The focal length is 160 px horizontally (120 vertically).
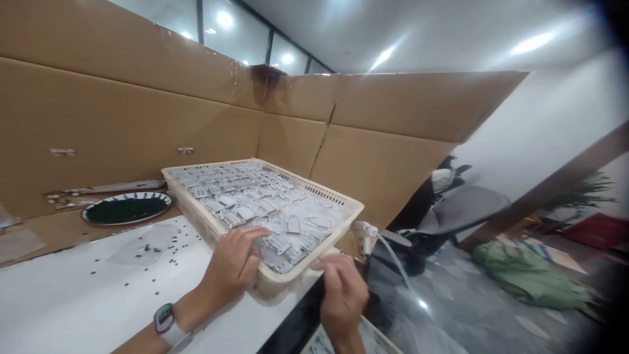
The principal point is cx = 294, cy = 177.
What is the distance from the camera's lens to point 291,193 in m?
0.562

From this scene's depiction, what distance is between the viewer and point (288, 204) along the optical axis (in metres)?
0.479

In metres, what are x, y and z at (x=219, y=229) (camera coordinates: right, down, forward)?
(-0.153, 0.140, 0.316)

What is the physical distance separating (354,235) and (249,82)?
847mm

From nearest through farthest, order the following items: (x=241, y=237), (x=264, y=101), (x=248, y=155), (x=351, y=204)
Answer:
(x=241, y=237)
(x=351, y=204)
(x=264, y=101)
(x=248, y=155)

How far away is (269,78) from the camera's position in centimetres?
63.3

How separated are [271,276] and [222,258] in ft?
0.285

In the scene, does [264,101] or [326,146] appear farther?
[264,101]

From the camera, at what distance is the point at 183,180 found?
19.23 inches

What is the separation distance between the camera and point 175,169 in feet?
1.854

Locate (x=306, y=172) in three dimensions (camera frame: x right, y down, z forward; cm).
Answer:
(5.0, -2.6, 68.4)

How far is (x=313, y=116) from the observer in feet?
1.861

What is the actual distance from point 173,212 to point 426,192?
4.119 feet

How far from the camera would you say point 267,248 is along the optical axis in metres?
0.309

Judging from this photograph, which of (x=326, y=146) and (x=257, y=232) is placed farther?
(x=326, y=146)

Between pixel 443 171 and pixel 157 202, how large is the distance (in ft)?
8.420

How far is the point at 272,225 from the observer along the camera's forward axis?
0.371m

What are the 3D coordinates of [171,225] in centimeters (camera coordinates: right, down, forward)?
(-36.6, 19.1, 46.2)

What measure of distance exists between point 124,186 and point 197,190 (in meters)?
0.324

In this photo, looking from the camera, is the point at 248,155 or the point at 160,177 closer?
the point at 160,177

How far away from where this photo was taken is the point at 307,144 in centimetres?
63.2

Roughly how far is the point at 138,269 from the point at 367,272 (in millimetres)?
1345

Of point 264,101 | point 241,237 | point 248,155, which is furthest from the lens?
point 248,155
